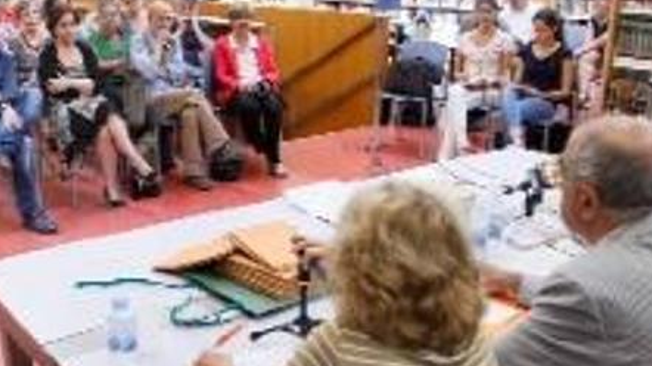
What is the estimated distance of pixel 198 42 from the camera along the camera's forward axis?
7.32 metres

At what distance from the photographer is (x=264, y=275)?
1.98 m

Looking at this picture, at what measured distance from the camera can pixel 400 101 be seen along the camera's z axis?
7.05 m

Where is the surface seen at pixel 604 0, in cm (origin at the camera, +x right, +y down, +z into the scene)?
(229, -150, 722)

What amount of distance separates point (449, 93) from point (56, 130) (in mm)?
2708

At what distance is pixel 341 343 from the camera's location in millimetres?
1172

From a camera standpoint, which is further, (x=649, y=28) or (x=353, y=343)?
(x=649, y=28)

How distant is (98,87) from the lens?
5533 mm

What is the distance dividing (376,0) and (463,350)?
12.1 meters

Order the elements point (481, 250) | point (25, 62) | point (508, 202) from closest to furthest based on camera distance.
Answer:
point (481, 250), point (508, 202), point (25, 62)

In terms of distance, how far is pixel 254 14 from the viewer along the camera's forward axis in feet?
24.9

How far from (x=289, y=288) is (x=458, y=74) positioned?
15.9 feet

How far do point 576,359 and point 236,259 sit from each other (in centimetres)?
96

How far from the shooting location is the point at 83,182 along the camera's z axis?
6.04 metres

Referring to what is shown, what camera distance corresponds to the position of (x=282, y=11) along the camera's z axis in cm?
776

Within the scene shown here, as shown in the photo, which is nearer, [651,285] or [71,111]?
[651,285]

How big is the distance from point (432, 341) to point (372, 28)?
610 cm

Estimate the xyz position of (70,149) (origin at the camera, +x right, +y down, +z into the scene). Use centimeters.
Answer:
(-166, -22, 549)

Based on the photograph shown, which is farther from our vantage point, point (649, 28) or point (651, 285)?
point (649, 28)

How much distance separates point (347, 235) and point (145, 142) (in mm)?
4732

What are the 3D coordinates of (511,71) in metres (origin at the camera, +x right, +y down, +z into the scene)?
(1.35, -0.81, 6.34)

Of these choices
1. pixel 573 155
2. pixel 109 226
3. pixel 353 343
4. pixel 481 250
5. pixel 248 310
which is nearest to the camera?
pixel 353 343

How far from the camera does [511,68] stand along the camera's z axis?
20.8 ft
